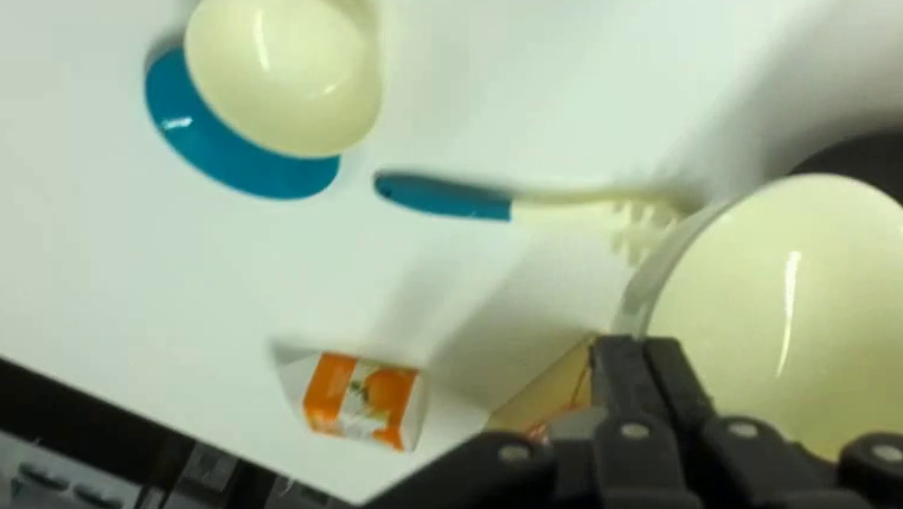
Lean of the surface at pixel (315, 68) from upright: 75°
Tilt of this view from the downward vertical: 53°
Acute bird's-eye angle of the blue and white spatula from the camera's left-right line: 9°
